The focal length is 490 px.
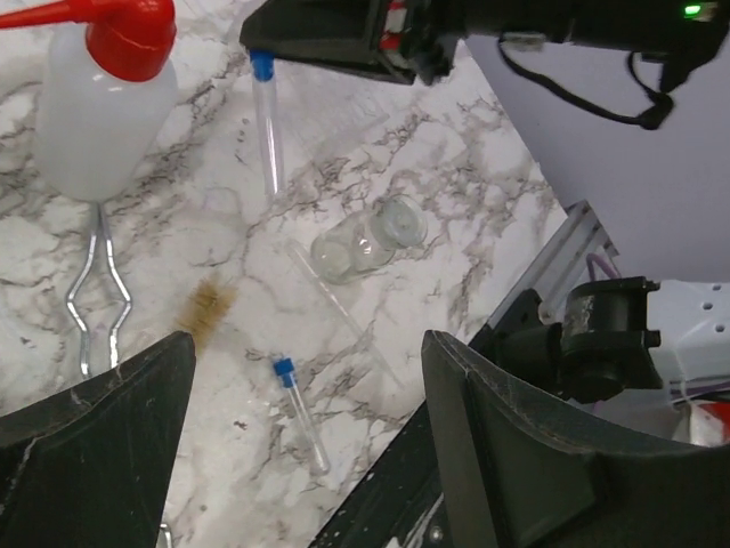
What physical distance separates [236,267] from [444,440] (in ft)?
0.826

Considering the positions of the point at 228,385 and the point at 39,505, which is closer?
the point at 39,505

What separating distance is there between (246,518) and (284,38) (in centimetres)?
27.9

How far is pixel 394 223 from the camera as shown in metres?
0.332

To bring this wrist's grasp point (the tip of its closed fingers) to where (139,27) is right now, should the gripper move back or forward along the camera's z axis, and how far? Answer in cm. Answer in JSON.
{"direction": "forward", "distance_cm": 4.6}

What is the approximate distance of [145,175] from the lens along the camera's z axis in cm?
32.4

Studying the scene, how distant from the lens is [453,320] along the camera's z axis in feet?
1.554

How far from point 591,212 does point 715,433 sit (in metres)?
0.348

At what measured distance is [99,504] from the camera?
83 millimetres

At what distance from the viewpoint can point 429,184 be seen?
50.7 centimetres

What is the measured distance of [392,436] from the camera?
1.285ft

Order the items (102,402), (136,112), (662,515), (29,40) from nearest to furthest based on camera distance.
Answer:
(662,515) → (102,402) → (136,112) → (29,40)

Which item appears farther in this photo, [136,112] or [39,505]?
[136,112]

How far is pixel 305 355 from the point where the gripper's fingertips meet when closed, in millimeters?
219

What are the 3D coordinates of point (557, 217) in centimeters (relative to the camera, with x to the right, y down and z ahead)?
(24.6, -7.2, 65.1)

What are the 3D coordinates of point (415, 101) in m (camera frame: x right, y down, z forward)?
(0.053, -0.184, 0.533)

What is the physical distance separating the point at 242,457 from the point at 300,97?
295mm

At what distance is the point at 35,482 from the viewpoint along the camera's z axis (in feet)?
0.211

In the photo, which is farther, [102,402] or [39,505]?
[102,402]

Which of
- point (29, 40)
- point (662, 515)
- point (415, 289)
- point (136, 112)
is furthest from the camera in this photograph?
point (415, 289)

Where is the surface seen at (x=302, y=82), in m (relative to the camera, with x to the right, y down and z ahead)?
(-0.055, -0.168, 0.434)

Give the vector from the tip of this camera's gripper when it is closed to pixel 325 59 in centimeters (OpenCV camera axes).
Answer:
(-0.3, -12.5, 9.3)

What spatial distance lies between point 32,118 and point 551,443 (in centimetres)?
33.8

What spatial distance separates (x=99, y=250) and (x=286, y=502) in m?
0.202

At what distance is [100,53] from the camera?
0.667 feet

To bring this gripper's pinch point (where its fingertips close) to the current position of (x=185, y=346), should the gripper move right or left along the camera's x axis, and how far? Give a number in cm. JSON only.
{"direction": "left", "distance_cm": 3.4}

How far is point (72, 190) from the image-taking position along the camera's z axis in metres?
0.279
